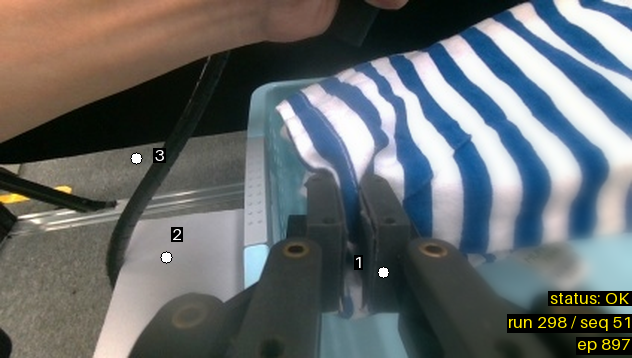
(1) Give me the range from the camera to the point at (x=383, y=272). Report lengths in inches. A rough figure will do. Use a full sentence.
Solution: The picture puts the point at (x=383, y=272) at a depth of 3 inches.
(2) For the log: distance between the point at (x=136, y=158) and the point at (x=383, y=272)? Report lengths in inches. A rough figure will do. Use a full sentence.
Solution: The segment joining the point at (x=136, y=158) and the point at (x=383, y=272) has a length of 60 inches.
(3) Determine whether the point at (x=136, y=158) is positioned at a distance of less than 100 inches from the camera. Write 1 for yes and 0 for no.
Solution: 1
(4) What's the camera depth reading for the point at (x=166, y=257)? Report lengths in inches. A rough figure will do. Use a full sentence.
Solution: In camera coordinates, the point at (x=166, y=257) has a depth of 9 inches.
